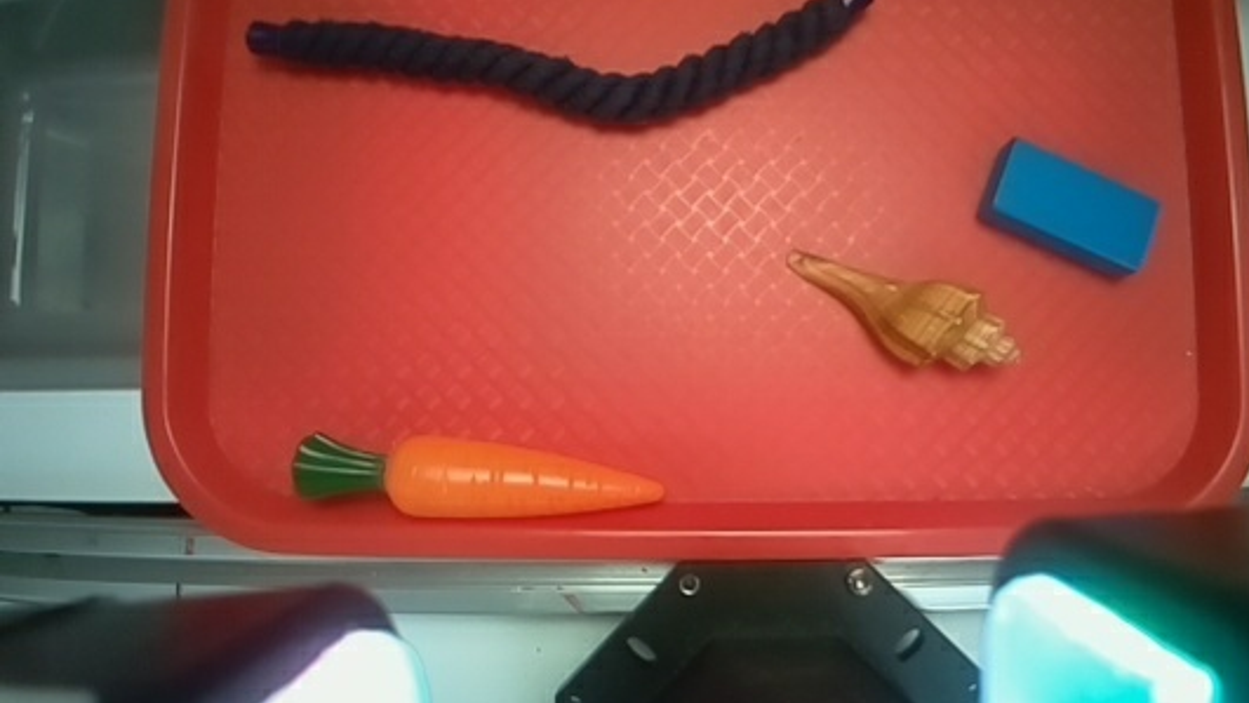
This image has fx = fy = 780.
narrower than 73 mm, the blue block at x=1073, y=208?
yes
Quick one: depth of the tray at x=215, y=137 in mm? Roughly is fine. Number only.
284
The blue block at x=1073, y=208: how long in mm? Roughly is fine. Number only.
64
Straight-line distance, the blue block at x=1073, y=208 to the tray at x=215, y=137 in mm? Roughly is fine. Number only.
321
